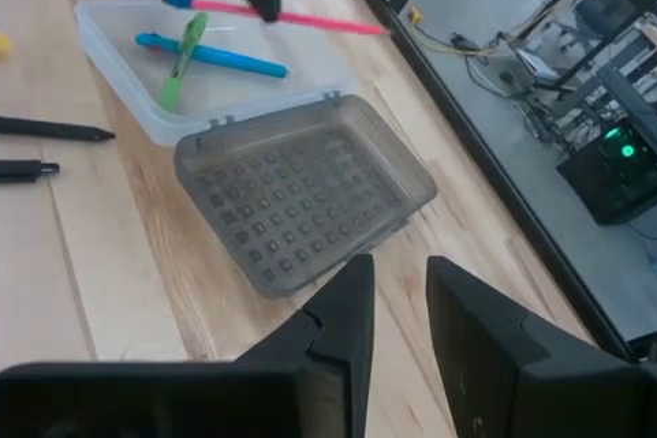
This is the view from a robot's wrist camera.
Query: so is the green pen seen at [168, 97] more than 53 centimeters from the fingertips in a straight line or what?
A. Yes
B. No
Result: B. No
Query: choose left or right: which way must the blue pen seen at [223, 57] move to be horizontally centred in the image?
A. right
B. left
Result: A. right
